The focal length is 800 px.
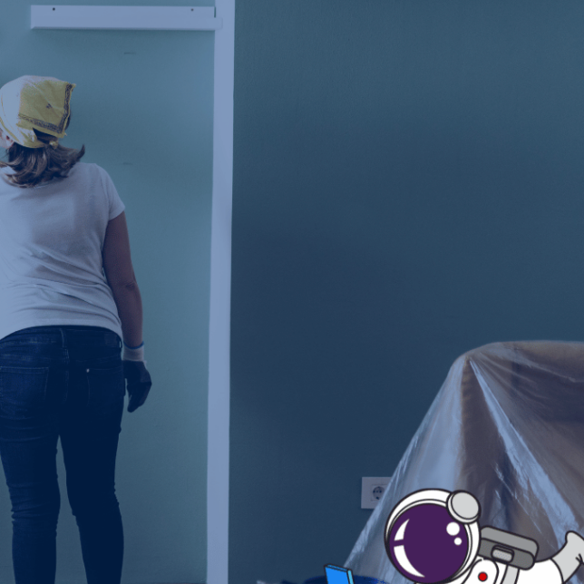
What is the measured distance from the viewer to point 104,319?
1720mm

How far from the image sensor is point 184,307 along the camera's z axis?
7.13 feet

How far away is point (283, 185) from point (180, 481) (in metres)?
0.87

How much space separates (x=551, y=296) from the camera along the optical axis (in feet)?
6.73

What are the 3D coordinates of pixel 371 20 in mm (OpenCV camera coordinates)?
(191, -658, 1938)

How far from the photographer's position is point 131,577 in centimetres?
220

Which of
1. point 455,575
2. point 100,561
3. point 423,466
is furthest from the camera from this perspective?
point 100,561

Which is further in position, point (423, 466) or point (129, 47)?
point (129, 47)

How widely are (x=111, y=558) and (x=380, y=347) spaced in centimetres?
81

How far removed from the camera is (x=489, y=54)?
198cm

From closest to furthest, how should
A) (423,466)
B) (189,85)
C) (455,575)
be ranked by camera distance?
1. (455,575)
2. (423,466)
3. (189,85)

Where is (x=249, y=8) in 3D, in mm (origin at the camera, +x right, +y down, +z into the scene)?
(-102, -683, 1906)

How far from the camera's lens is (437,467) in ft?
3.78

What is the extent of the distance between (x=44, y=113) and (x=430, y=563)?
119 cm

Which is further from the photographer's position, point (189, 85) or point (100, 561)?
point (189, 85)

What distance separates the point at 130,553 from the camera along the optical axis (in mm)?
2199

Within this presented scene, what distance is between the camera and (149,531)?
221cm

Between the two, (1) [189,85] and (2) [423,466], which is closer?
(2) [423,466]

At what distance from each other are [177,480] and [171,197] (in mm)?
777

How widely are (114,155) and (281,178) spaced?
0.48 m

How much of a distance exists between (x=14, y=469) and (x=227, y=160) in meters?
0.88

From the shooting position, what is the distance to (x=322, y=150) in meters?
1.96

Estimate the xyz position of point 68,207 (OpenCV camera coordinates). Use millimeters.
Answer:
(-471, -179, 1652)
